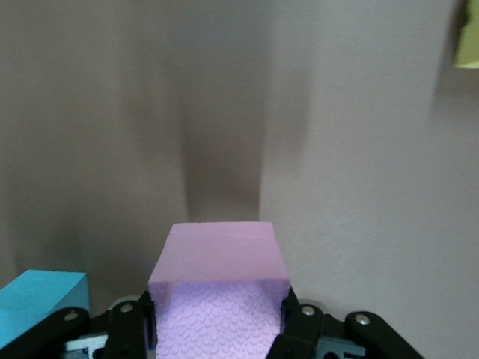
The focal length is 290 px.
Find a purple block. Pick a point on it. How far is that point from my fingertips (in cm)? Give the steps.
Where the fingertips would meet: at (223, 292), depth ≈ 16.4 cm
Purple block: at (218, 284), depth ≈ 11.9 cm
Ahead = object depth − fingertip depth = 11.9 − 16.4 = -4.5 cm
Right of the fingertips ≈ 0.1 cm
Down from the fingertips ≈ -2.0 cm
Distance = √(ahead² + right² + down²) = √((-4.5)² + 0.1² + (-2.0)²) = 4.9 cm
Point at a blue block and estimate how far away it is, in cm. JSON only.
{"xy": [37, 293], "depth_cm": 25.2}
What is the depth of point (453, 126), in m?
0.21
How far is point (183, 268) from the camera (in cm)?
12.7
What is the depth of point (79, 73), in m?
0.24
